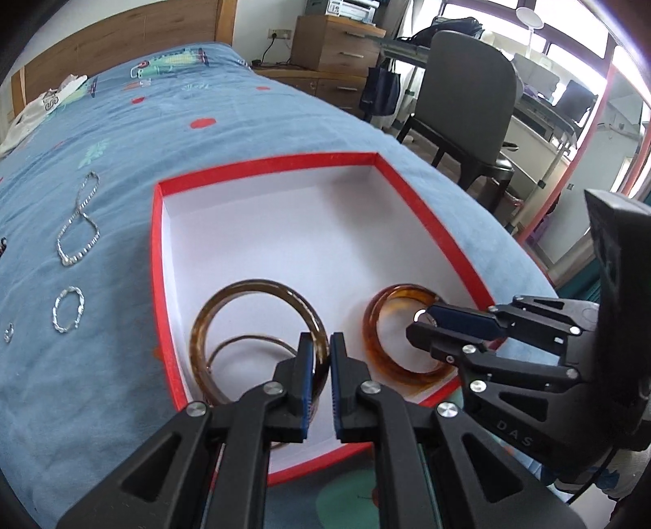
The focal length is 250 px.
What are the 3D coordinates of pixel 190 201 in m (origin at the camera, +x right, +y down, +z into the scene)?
(-0.107, -0.058, 0.176)

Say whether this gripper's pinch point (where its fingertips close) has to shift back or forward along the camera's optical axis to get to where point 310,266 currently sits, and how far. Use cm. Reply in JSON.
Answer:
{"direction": "forward", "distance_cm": 5.1}

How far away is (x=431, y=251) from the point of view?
194mm

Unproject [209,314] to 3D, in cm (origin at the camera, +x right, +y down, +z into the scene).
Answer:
(-5.9, 2.1, 12.1)

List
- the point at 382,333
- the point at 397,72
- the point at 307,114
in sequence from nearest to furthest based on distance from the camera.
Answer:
1. the point at 382,333
2. the point at 307,114
3. the point at 397,72

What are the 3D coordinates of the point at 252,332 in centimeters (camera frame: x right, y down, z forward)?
(-4.2, 3.6, 14.6)

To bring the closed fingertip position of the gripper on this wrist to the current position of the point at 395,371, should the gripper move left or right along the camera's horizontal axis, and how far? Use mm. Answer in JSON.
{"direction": "right", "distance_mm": 45}

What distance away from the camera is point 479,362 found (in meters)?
0.099

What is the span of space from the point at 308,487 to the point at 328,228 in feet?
0.616

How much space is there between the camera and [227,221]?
191 mm

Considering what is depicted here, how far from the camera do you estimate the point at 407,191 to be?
20.0 cm

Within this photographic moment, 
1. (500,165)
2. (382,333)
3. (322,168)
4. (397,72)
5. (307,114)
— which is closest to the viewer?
(382,333)

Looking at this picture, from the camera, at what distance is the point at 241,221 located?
194mm

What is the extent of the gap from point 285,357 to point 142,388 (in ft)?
0.300

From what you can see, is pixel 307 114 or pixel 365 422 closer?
pixel 365 422

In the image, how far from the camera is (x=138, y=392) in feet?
0.340

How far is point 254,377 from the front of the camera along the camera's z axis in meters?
0.132

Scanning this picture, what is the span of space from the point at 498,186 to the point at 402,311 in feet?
3.957

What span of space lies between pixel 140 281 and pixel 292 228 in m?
0.126

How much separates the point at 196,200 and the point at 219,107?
335 mm

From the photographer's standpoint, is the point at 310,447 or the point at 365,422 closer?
the point at 365,422

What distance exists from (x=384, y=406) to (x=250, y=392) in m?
0.043

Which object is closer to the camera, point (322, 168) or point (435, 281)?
point (435, 281)

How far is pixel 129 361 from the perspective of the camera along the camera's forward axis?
0.112 meters

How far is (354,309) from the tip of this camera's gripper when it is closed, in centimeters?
4.6

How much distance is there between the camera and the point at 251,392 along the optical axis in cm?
7.4

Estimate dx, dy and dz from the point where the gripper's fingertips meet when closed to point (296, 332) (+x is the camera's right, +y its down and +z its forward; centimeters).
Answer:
(-1.6, 0.1, 2.2)
